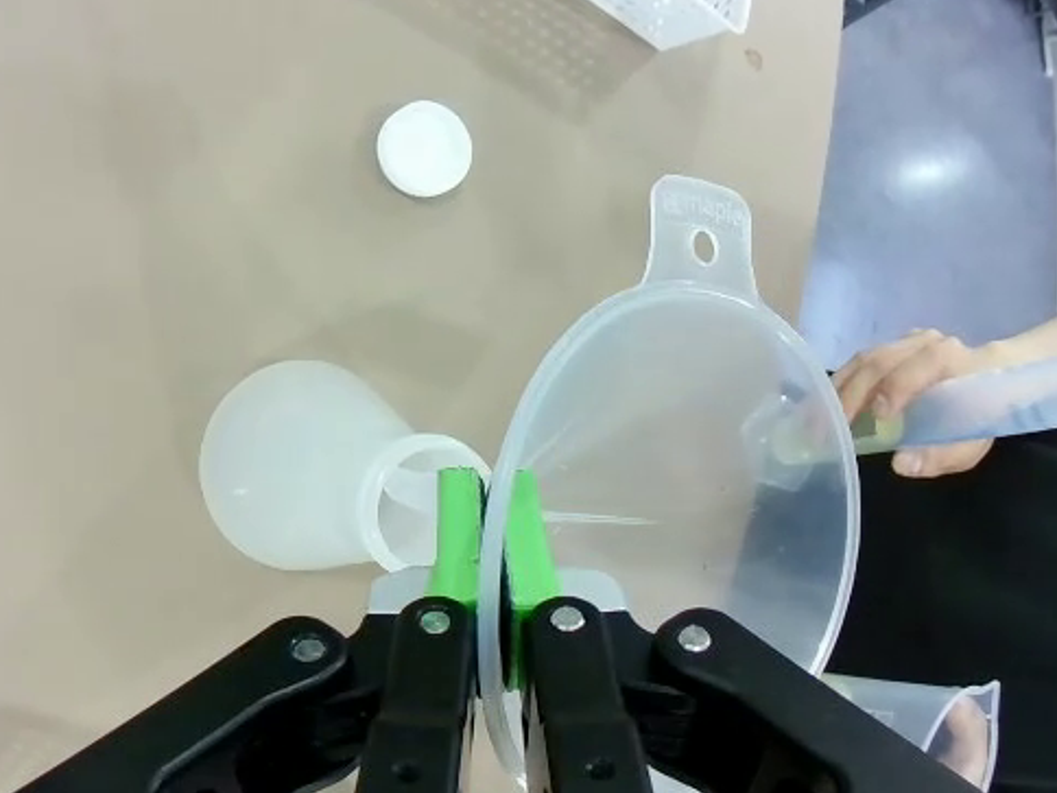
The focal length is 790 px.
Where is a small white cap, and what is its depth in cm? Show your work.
Location: (422, 143)
Edges: (424, 101), (424, 197)
Apparent span = 197 - 101 = 96 px
Actual span ≈ 5.5 cm
Depth = focal length * actual span / apparent span = 790 * 5.5 / 96 = 45.3 cm
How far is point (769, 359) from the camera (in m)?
0.170
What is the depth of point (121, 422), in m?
0.352
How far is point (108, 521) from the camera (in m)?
0.344
